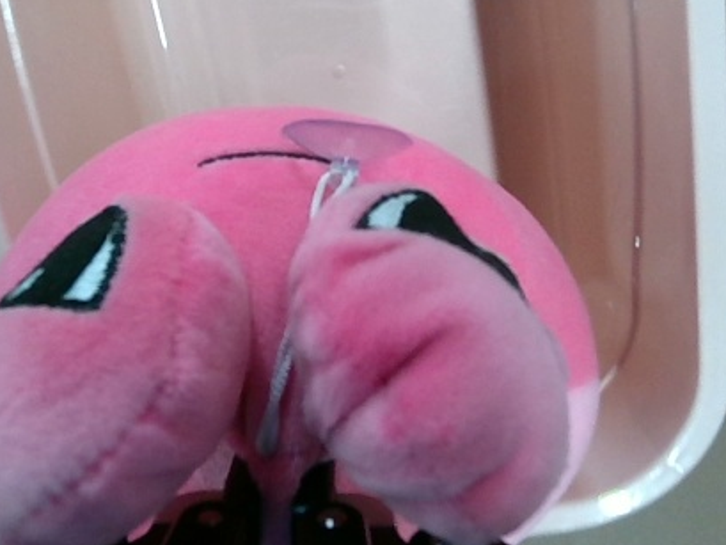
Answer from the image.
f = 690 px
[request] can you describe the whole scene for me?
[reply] a pink stuffed toy with black and white eyes fills most of the view, with a clear purplish suction cup hanging from it on a white cord. black gripper parts show at the bottom edge. behind the toy is a pale, shiny plastic bin with a rounded corner.
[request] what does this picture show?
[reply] a pink plush toy with a suction cup on a white cord, held in front of a pale plastic bin.
[request] What's the camera's distance to the toy at pixel 265,343? A rough figure will do.
[reply] 119 mm
[request] Of the two, the surface at 311,419 and the surface at 709,180, which one is farther back?
[reply] the surface at 709,180
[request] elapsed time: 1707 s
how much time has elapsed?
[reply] 1707 seconds have elapsed.
[request] i need the depth for the surface at 623,89
A rough figure will do.
[reply] 257 mm
[request] what depth is the surface at 112,377 at
A rough figure will do.
[reply] 93 mm
